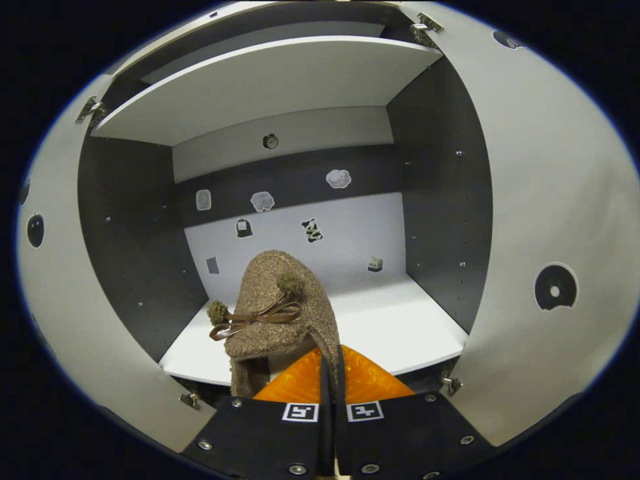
(1) What depth does the camera see the point at (509,225) at? No need to be exact. Spell it out.
Solution: One hundred forty millimetres
(2) Of the point at (301,389) and the point at (360,315), which is a longer way from the camera?
Solution: The point at (360,315)
(3) depth from camera for the point at (368,391)
No need to be exact. Spell it out.
Solution: Seventy-eight millimetres
(4) please estimate depth for the point at (393,310)
No need to be exact. Spell it out.
Solution: Three hundred fifty-five millimetres
(5) how far the point at (509,225) from the point at (301,389)
No need to be exact. Spell it out.
Solution: Two hundred twenty-two millimetres
(6) i need the depth for the point at (450,244)
No need to be exact. Spell it out.
Solution: Two hundred seventy-seven millimetres
(7) How far does the point at (360,315) sit from the point at (169,241)? No need to be exact. Spell it out.
Solution: Four hundred thirty-eight millimetres
